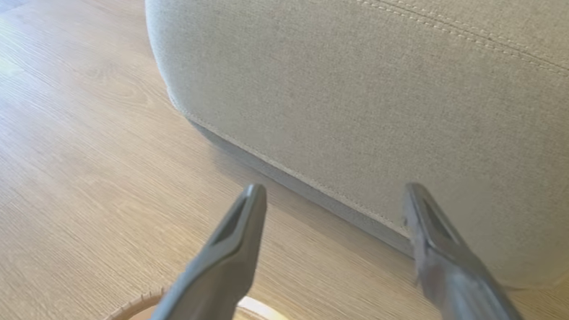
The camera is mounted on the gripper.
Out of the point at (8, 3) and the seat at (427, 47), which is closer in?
seat at (427, 47)
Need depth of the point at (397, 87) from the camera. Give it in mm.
275
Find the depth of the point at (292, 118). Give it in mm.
370
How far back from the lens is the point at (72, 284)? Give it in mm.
476
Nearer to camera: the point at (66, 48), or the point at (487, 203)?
point at (487, 203)
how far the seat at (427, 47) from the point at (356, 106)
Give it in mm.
82
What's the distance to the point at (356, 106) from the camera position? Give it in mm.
309
